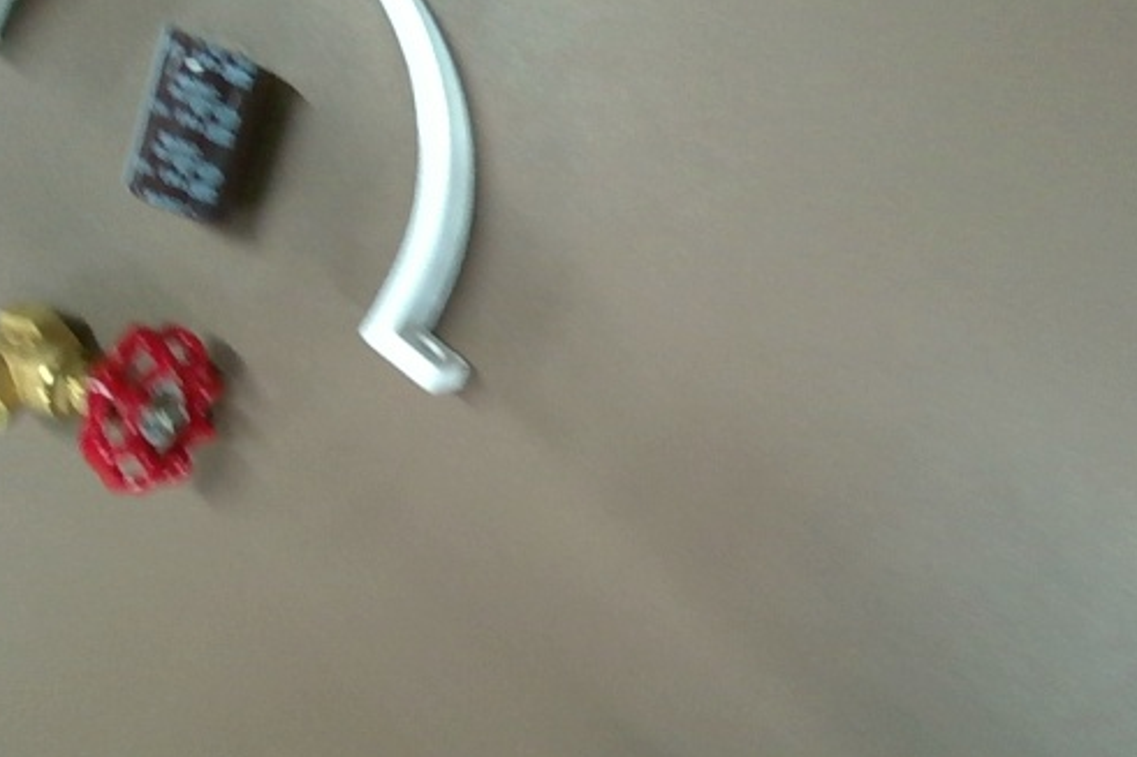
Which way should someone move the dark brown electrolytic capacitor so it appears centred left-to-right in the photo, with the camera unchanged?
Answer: right
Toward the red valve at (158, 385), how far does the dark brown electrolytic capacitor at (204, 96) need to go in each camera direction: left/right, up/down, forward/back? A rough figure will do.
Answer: 2 cm to the left, 8 cm down, 2 cm forward
